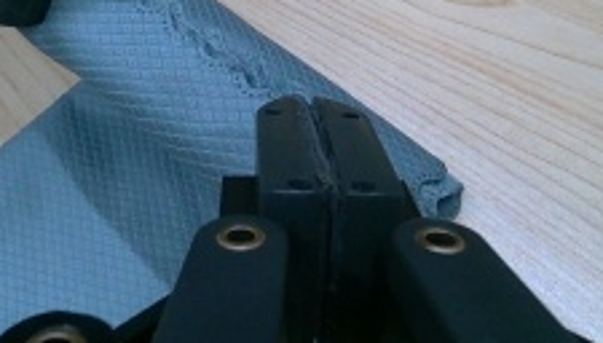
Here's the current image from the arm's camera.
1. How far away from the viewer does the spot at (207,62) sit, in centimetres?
About 12.7 cm
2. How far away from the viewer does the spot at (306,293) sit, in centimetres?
About 7.8 cm
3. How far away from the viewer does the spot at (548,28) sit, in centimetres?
About 19.8 cm
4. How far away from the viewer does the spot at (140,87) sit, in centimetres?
About 13.6 cm
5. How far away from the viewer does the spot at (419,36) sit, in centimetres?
About 20.2 cm
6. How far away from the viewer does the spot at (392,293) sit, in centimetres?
About 7.3 cm
